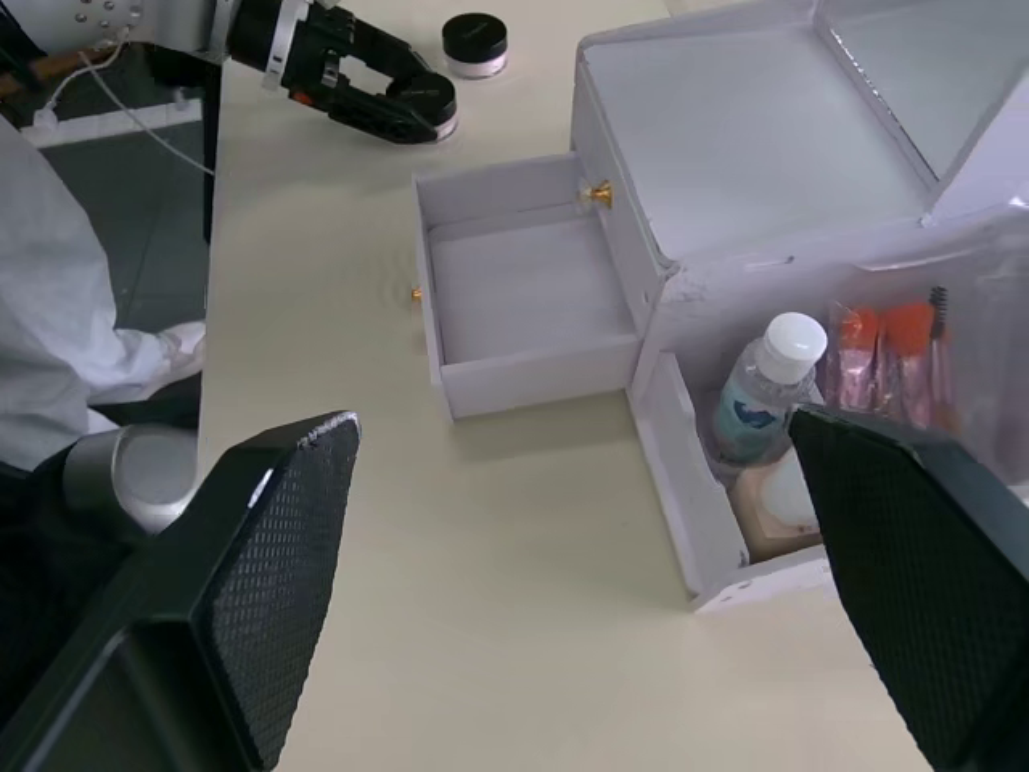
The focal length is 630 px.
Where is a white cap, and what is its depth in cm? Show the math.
Pixel: (795, 341)
Opposite edges: (775, 382), (807, 317)
Size in the image = sqrt((807 - 775)**2 + (382 - 317)**2) = 72 px
Physical size ~ 3.1 cm
Distance from the camera = focal length * physical size / size in the image = 630 * 3.1 / 72 = 27.1 cm
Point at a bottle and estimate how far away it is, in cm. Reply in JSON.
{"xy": [774, 373], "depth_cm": 27.2}
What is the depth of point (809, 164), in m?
0.295
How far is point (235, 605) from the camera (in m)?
0.061
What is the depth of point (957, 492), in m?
0.067
